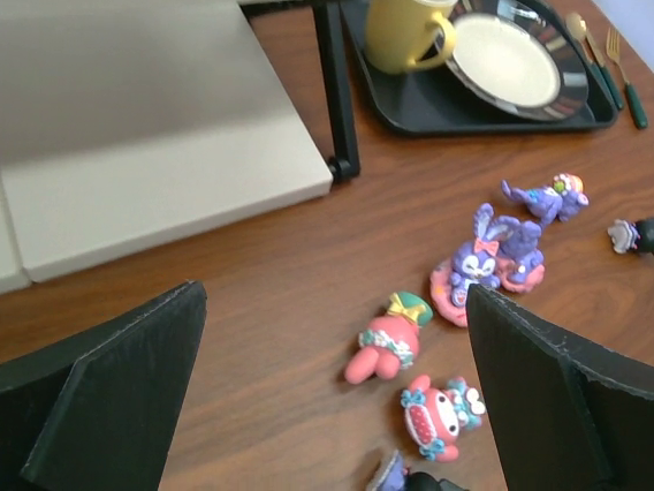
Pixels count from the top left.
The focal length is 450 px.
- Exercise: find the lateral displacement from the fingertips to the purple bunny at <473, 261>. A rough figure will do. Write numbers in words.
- One hundred two millimetres to the right
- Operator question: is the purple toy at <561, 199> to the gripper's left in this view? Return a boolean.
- False
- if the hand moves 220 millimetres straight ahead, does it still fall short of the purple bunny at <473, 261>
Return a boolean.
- False
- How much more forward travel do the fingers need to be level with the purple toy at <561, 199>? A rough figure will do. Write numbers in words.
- Two hundred twenty-nine millimetres
